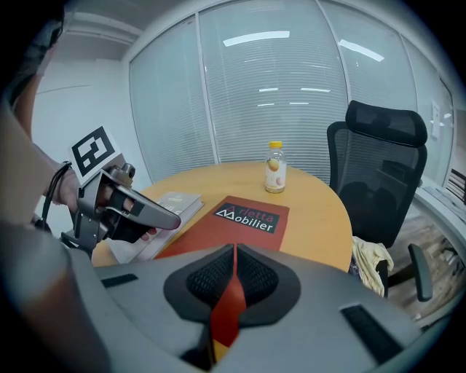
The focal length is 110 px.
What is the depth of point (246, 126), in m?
0.769
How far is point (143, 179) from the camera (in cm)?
118.9
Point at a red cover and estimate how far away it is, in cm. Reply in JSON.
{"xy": [237, 221], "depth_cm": 21.4}
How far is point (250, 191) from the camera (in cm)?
39.0
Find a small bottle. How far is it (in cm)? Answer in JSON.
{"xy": [275, 161], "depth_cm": 31.2}
